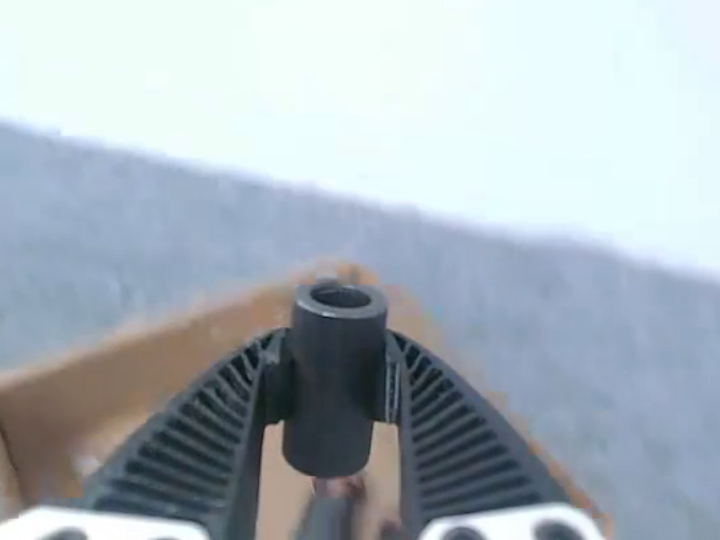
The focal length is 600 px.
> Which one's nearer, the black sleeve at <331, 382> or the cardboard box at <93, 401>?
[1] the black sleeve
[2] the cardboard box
1
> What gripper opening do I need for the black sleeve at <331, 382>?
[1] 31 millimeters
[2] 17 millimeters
2
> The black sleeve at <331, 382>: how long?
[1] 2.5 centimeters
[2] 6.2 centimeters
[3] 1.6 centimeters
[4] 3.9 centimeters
4
